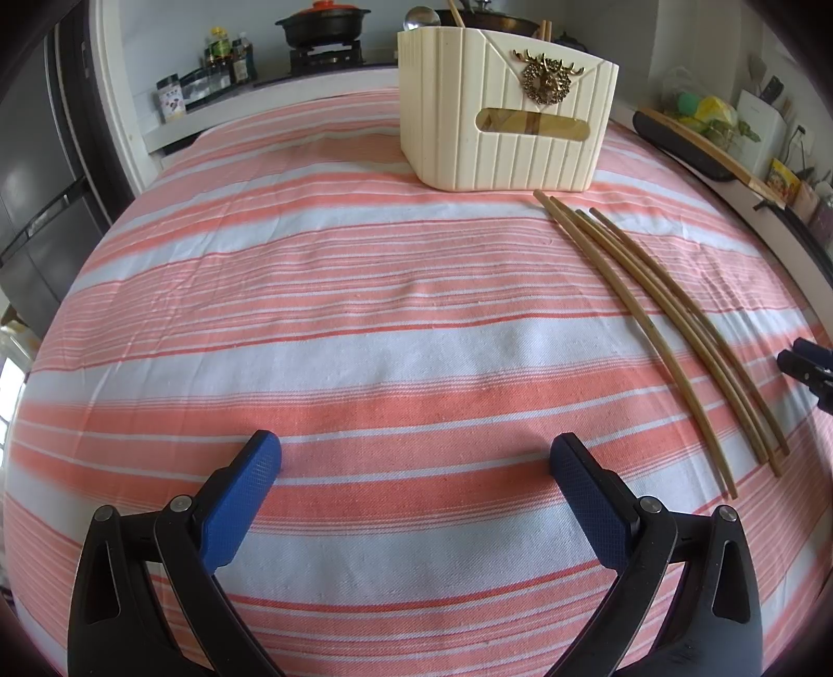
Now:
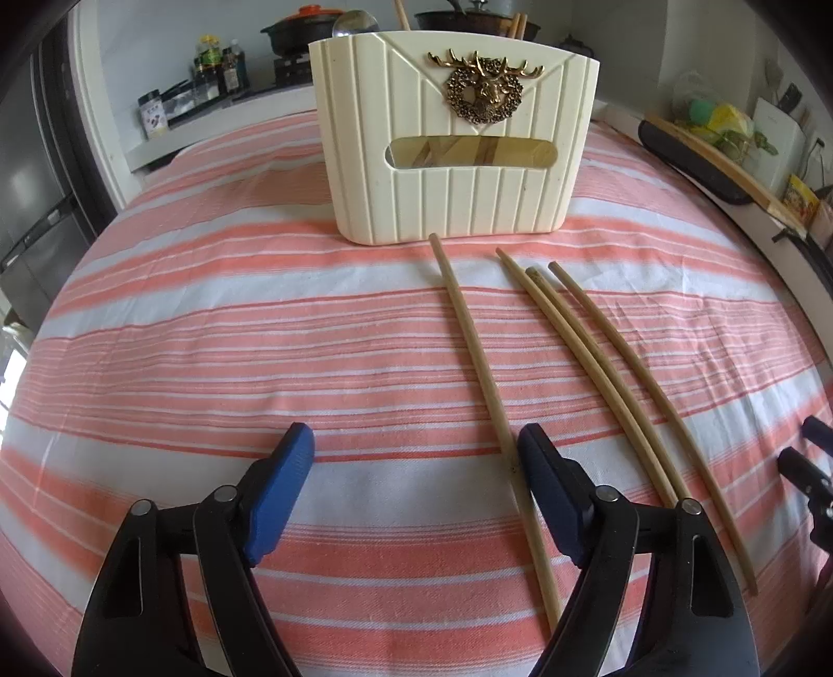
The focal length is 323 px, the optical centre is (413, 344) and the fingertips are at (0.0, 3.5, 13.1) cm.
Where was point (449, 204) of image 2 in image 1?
[514, 162]
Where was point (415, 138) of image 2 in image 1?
[495, 110]
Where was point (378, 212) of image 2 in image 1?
[463, 163]
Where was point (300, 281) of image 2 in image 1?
[402, 211]
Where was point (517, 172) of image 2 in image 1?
[562, 142]
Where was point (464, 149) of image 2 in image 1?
[516, 122]
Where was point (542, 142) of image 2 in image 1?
[580, 121]
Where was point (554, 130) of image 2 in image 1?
[589, 114]
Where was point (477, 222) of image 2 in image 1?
[532, 178]
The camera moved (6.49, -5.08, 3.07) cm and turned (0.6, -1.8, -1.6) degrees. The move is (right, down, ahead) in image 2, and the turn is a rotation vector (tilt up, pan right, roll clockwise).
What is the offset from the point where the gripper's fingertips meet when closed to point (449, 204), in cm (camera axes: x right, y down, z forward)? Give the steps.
Same point in image 1: (514, 162)
Lens distortion: too large to triangulate
Depth by eye: about 17.1 cm
Right of the camera: about 2.0 cm
Down from the camera: about -8.0 cm
Offset = (right, down, depth) - fingertips = (2.0, -8.0, 17.1) - (0.0, 3.5, 13.1) = (2.0, -11.5, 4.0) cm
Between the fingers? no
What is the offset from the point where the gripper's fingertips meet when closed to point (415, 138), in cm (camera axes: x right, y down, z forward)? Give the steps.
Same point in image 1: (495, 110)
Lens distortion: too large to triangulate
Depth by eye: about 13.9 cm
Right of the camera: about 0.1 cm
Down from the camera: about -10.4 cm
Offset = (right, down, depth) - fingertips = (0.1, -10.4, 13.9) - (0.0, 3.5, 13.1) = (0.1, -13.9, 0.8) cm
Between the fingers? no
